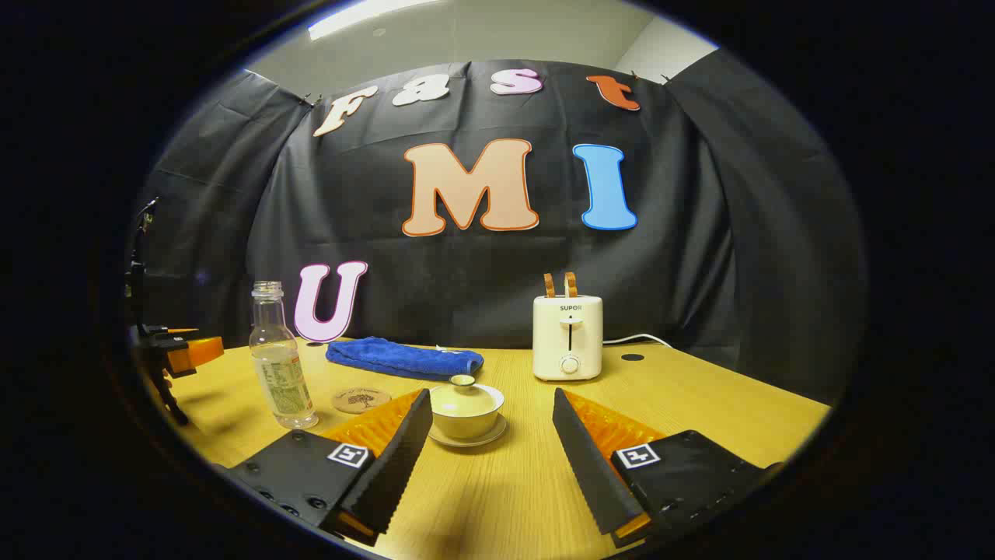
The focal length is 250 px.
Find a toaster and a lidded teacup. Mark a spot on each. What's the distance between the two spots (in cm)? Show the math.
Toaster: at (568, 337), depth ≈ 43.4 cm
Lidded teacup: at (466, 410), depth ≈ 22.7 cm
Difference across the image ≈ 16.7 cm
Depth difference = 43.4 - 22.7 = 20.7 cm
Straight-line distance = √(difference across the image² + depth difference²) = √(16.7² + 20.7²) = 26.6 cm
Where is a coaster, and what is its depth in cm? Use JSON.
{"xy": [361, 400], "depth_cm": 31.7}
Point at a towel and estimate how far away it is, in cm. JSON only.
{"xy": [405, 358], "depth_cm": 48.1}
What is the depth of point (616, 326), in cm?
67.8
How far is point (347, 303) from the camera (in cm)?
72.1
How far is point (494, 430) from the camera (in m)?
0.25
